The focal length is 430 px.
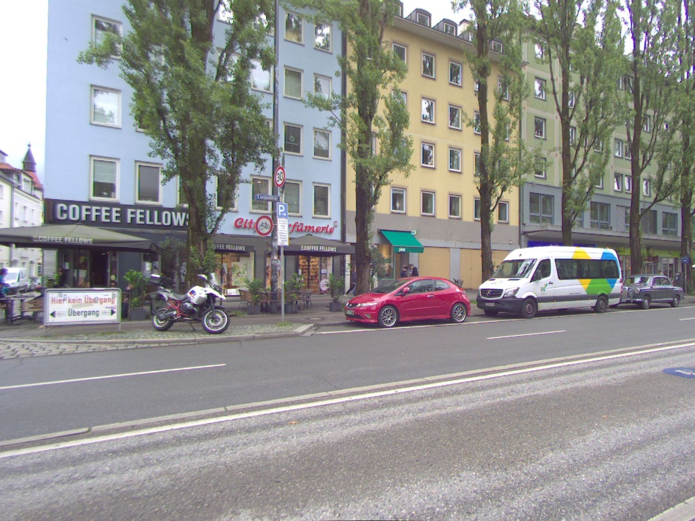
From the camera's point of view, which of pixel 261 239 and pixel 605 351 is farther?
pixel 261 239

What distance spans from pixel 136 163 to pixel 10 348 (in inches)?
507

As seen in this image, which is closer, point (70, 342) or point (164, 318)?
point (70, 342)

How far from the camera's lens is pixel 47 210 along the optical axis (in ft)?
57.9

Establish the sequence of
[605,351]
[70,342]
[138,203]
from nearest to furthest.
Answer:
[605,351]
[70,342]
[138,203]

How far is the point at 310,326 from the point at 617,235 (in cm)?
3285

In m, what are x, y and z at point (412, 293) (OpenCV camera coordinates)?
(1.95, 0.95, 12.73)

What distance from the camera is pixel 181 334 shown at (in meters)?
9.91

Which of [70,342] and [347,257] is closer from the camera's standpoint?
[70,342]

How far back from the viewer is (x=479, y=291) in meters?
15.3

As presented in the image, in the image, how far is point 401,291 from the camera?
1256 centimetres

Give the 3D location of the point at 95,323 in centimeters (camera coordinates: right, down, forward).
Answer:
(-672, 162, 1187)

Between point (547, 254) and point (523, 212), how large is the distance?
654 inches

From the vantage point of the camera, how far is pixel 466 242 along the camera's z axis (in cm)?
2826

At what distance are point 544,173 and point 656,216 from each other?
51.7ft

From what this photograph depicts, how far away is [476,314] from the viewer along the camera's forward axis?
49.2 ft

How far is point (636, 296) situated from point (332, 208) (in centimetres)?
1546

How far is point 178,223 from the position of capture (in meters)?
20.4

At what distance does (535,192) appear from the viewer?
31.7 metres

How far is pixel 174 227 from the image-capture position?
20.3 meters

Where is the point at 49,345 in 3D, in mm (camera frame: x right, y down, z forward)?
(-6010, 1656, 9051)

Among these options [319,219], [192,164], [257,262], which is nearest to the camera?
[192,164]

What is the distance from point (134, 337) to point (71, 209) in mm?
11794
